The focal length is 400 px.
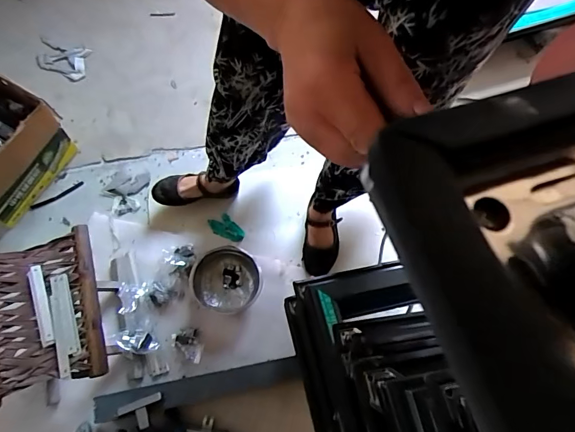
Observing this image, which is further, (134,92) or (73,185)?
(134,92)

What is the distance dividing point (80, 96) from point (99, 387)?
912mm

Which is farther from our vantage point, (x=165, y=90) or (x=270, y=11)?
(x=165, y=90)

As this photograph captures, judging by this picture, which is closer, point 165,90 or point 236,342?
point 236,342

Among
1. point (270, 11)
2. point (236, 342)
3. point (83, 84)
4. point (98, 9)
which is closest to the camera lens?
point (270, 11)

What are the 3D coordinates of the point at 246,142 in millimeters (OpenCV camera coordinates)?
(-94, -167, 893)

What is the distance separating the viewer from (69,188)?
3.752ft

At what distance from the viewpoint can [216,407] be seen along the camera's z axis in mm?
958

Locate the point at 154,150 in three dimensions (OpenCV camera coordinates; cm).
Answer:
(-42.2, -20.8, 123.0)

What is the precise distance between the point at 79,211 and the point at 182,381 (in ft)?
1.877

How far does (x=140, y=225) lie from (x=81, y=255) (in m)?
0.339

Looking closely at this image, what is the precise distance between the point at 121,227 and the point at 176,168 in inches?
9.78

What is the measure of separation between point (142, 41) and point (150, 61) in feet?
0.309

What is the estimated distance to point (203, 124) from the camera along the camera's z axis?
1.306 meters

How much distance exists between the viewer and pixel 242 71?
2.156ft

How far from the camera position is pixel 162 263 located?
1.061 m

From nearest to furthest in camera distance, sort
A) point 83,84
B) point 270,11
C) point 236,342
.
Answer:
1. point 270,11
2. point 236,342
3. point 83,84

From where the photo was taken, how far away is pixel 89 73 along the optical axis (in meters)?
1.314

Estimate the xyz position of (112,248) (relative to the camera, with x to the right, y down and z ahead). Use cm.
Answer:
(-49.7, 9.2, 108.5)

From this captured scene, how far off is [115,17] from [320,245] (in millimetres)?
1155

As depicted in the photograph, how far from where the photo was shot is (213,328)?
3.411 feet

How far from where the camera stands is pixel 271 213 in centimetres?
120.7

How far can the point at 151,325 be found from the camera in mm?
998
